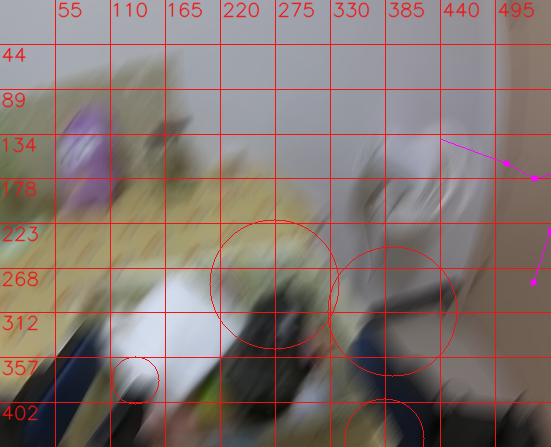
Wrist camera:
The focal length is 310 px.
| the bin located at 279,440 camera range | 4.7 inches |
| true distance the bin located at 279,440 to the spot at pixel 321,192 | 29.2 inches |
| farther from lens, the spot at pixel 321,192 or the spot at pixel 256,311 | the spot at pixel 321,192 |
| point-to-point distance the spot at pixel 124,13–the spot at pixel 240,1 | 9.8 inches |
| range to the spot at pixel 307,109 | 28.0 inches |
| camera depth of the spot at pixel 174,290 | 8.1 inches |
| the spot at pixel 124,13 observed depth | 19.3 inches |
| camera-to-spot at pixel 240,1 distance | 21.7 inches |
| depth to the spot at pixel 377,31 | 25.8 inches |
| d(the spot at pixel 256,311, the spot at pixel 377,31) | 30.2 inches |
